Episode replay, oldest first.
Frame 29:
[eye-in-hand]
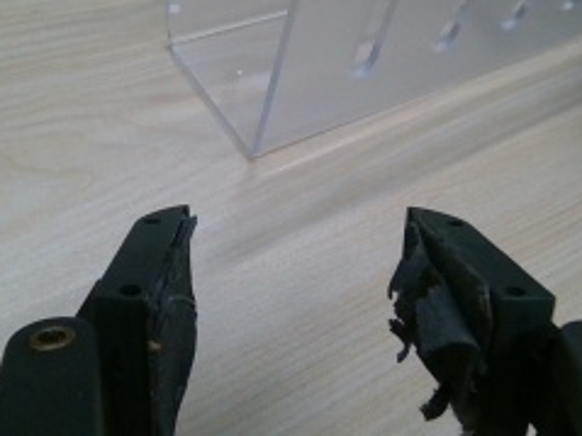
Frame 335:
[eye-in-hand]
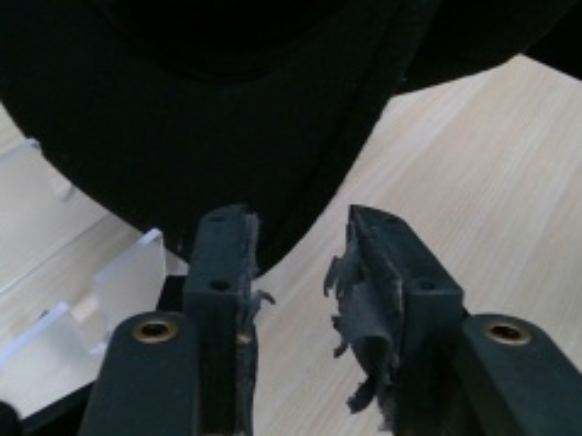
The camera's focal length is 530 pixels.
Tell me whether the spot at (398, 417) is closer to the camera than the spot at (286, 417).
Yes
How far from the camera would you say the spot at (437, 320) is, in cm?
Approx. 7.9 centimeters
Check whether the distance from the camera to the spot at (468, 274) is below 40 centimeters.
Yes
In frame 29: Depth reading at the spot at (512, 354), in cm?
Approx. 7.7 centimeters
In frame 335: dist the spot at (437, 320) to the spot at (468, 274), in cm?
Approx. 20.9 centimeters
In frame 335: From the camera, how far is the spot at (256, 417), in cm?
Approx. 20.8 centimeters
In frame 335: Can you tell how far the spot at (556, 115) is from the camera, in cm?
Approx. 39.2 centimeters
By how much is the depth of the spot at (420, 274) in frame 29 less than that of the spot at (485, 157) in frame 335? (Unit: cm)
24.7 centimeters
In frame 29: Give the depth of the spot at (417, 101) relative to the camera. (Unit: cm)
Approx. 22.2 centimeters
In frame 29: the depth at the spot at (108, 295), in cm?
Approx. 7.0 centimeters
